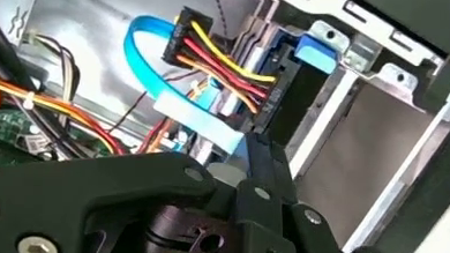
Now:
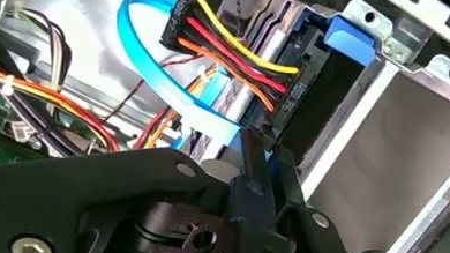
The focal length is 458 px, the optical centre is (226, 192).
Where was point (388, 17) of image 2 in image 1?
[345, 35]
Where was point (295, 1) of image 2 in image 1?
[272, 23]
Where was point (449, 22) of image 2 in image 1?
[392, 37]
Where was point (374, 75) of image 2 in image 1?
[337, 81]
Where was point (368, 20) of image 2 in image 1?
[329, 37]
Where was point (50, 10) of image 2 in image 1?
[59, 37]
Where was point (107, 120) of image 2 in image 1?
[110, 133]
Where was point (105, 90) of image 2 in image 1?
[108, 106]
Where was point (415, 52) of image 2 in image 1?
[371, 62]
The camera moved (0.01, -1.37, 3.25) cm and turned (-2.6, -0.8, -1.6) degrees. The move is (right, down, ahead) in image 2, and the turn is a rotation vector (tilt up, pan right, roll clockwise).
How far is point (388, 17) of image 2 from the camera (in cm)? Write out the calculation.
Same point in image 1: (345, 35)
Lens distortion: small
Without the rotation = (345, 35) rotated by (2.6, 0.8, 1.6) degrees = (359, 14)
Parallax in x = 359 - 388 = -29 px
Pixels from centre = 359 - 226 = 133 px
Depth = (focal length · move right - pixels from centre · move ahead) / parallax = (458 · 0.01 - 133 · 3.25) / (-29) = (4.58 - 432.25) / (-29) = -427.67 / (-29) = 14.7 cm
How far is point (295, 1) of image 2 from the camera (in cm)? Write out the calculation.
Same point in image 1: (272, 23)
Lens distortion: small
Without the rotation = (272, 23) rotated by (2.6, 0.8, 1.6) degrees = (284, 0)
Parallax in x = 284 - 295 = -11 px
Pixels from centre = 284 - 226 = 58 px
Depth = (focal length · move right - pixels from centre · move ahead) / parallax = (458 · 0.01 - 58 · 3.25) / (-11) = (4.58 - 188.5) / (-11) = -183.92 / (-11) = 16.7 cm
